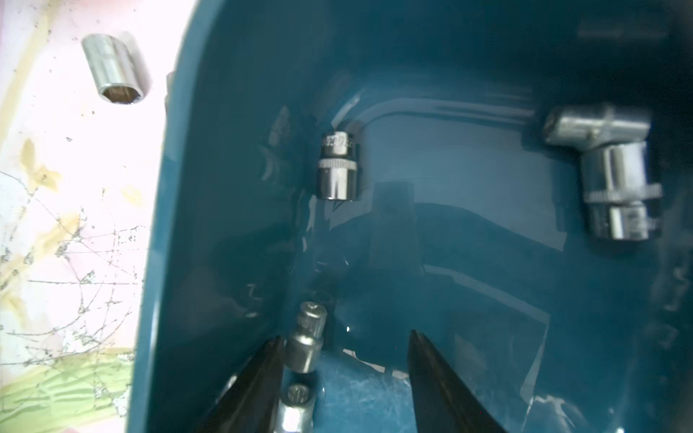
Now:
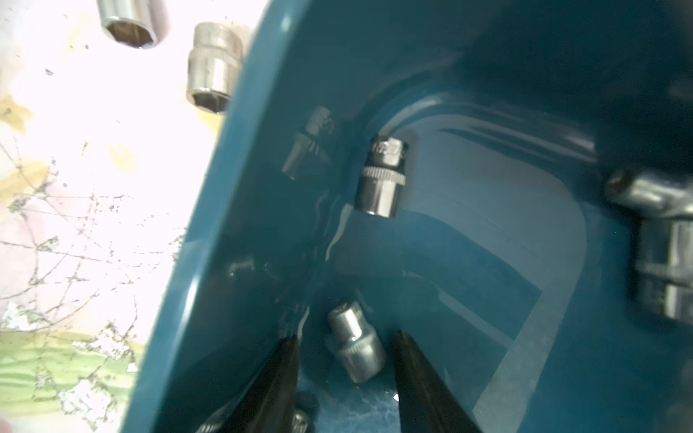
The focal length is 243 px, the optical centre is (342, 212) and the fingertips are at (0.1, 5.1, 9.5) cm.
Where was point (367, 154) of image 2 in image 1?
[321, 148]
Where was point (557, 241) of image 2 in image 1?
[511, 190]
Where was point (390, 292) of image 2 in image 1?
[371, 269]
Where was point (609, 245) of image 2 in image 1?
[558, 184]
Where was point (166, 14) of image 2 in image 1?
[147, 71]
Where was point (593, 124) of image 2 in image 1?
[518, 78]
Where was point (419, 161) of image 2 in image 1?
[370, 145]
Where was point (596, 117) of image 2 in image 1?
[517, 72]
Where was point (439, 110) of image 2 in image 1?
[378, 99]
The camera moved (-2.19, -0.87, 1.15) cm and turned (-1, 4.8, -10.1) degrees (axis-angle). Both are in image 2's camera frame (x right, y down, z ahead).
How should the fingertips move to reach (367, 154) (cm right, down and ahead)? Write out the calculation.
Same point in image 1: (321, 148)
Lens distortion: small
With the camera's turn undone = (321, 148) rotated by (1, -4.8, 10.1) degrees = (312, 138)
Parallax in x = 312 - 367 = -55 px
Pixels from centre = 312 - 342 = -30 px
Depth = (focal length × move right - pixels from centre × move ahead) / parallax = (243 × (-2.19) - (-30) × 1.15) / (-55) = (-532.17 - (-34.5)) / (-55) = -497.67 / (-55) = 9.0 cm
Right of the camera ≈ 0.9 cm
Down from the camera ≈ -2.0 cm
Offset = (right, down, depth) - fingertips = (0.9, -2.0, 9.0) - (0.1, 5.1, 9.5) = (0.8, -7.1, -0.5) cm
Is that point where the fingertips would close? no
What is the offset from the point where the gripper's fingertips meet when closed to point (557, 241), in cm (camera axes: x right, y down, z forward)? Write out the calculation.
Same point in image 1: (511, 190)
Lens distortion: small
With the camera's turn undone = (511, 190) rotated by (1, -4.8, 10.1) degrees = (484, 214)
Parallax in x = 484 - 557 = -73 px
Pixels from centre = 484 - 342 = 142 px
Depth = (focal length × move right - pixels from centre × move ahead) / parallax = (243 × (-2.19) - 142 × 1.15) / (-73) = (-532.17 - 163.3) / (-73) = -695.47 / (-73) = 9.5 cm
Right of the camera = (x - centre x) × depth / focal length = (557 - 342) × 9.5 / 243 = 8.4 cm
Down from the camera = (y - centre y) × depth / focal length = (241 - 212) × 9.5 / 243 = 1.1 cm
Offset = (right, down, depth) - fingertips = (8.4, 1.1, 9.5) - (0.1, 5.1, 9.5) = (8.3, -4.0, 0.0) cm
Is that point where the fingertips would close? no
